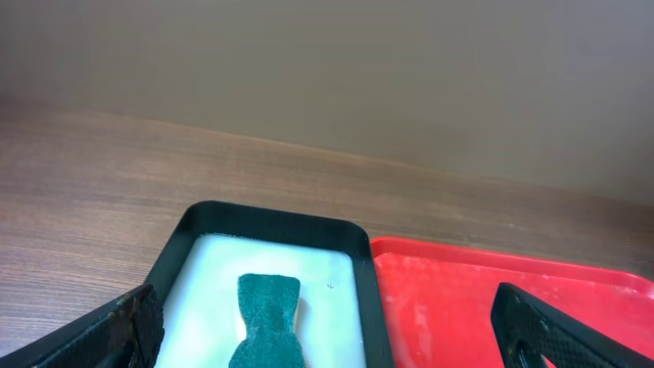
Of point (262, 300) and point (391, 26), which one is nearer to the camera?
point (262, 300)

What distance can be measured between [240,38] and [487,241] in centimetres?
47.9

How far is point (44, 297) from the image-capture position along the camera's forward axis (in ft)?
0.858

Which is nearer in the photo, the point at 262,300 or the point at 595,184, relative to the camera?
the point at 262,300

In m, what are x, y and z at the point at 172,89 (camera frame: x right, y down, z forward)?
(-0.264, -0.162, 0.560)

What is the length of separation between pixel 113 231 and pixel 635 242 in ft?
2.500

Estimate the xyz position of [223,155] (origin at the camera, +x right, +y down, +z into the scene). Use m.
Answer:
(-0.165, -0.046, 0.523)

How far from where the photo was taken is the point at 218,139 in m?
0.570

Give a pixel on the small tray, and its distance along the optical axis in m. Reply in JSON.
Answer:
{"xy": [332, 332], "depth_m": 0.281}

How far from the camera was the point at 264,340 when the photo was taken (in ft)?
0.777

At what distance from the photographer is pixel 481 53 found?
541 millimetres

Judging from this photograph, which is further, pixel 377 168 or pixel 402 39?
pixel 377 168

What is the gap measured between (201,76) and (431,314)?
0.493 metres

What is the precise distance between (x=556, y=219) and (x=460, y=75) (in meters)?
0.296

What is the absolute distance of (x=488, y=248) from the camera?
17.48 inches

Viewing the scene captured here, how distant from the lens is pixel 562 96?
0.583 m

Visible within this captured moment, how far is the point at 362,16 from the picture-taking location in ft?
1.668

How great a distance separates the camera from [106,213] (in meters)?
0.361
